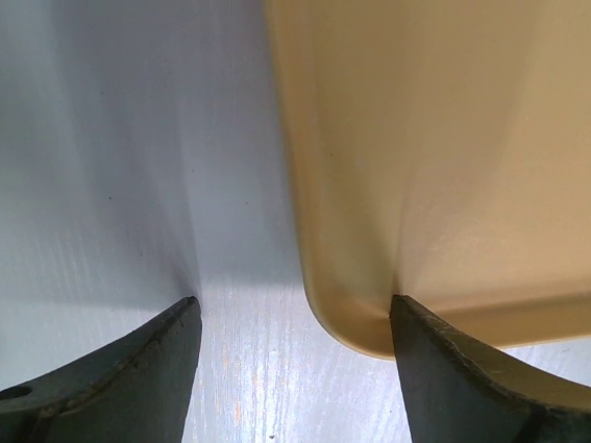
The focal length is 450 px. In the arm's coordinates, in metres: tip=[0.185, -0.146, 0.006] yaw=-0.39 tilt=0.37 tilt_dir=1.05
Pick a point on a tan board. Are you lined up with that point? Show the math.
Tan board: pixel (513, 129)
Where the gripper would land: (294, 299)
Error right in the image: about 0.062 m
Error up in the image: about 0.057 m
Image right, in the arm's axes = (cos(yaw), sin(yaw)) = (cos(-0.39), sin(-0.39)) = (0.925, -0.380)
Image up, in the arm's axes = (-sin(yaw), cos(yaw)) = (0.380, 0.925)
Move = error right * image right + error up * image up = 0.062 * (0.925, -0.380) + 0.057 * (0.380, 0.925) = (0.079, 0.029) m
Goal = tip + move = (0.185, -0.146) + (0.079, 0.029) = (0.264, -0.117) m
Distance to move = sqrt(0.079^2 + 0.029^2) = 0.084 m
Lined up (within 0.02 m)? 0.084 >= 0.02, so no
